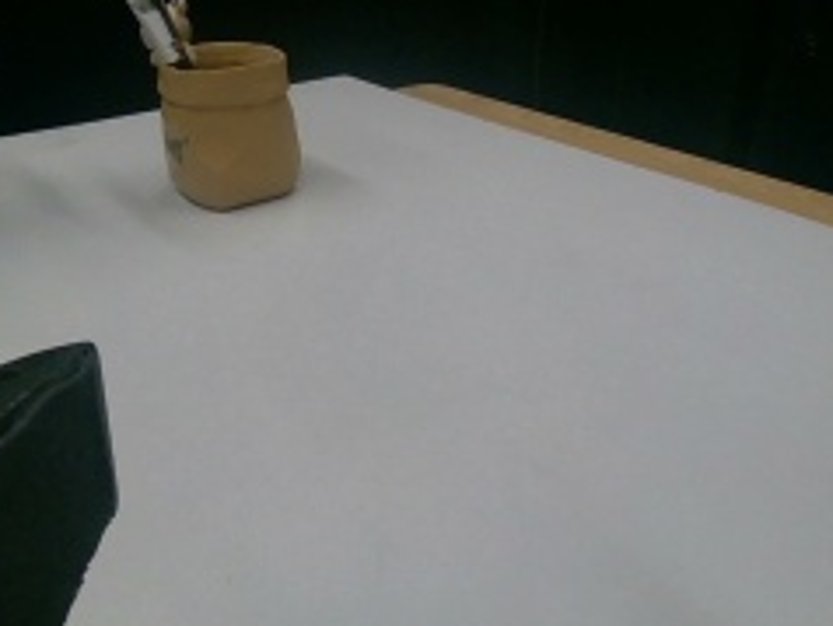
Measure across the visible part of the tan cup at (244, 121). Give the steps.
Real size ≈ 6.9 cm
Edge pixels: (167, 133), (291, 115)
Size in pixels = √((291 - 167)² + (133 - 115)²) = 125 px
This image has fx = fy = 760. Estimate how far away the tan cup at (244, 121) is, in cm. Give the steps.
Distance from the camera = focal length × real size / size in pixels = 760 × 6.9 / 125 = 42.0 cm
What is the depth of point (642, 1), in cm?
149.3
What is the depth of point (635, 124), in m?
1.609
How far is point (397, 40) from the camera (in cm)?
136.7
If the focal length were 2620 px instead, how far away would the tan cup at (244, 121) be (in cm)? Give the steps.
Distance from the camera = focal length × real size / size in pixels = 2620 × 6.9 / 125 = 144.6 cm
